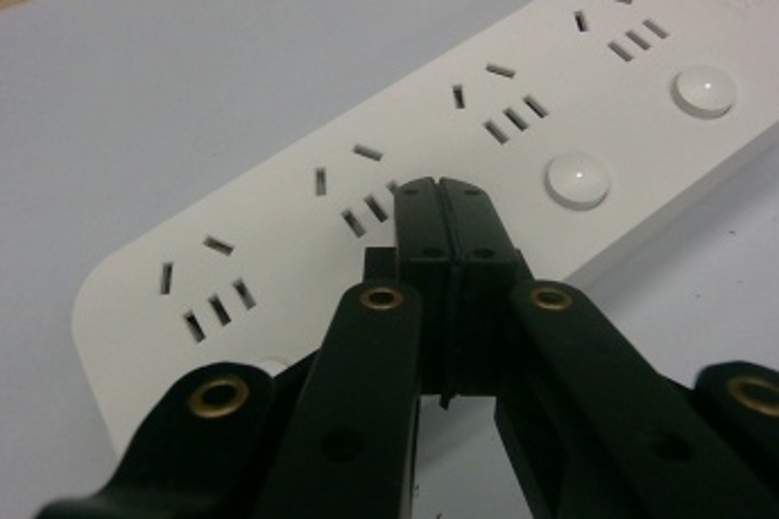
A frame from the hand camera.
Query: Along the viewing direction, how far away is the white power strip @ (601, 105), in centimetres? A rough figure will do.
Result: 12 centimetres.
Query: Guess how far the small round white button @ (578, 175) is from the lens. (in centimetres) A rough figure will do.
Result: 11 centimetres.
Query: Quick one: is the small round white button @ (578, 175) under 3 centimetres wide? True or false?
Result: True.
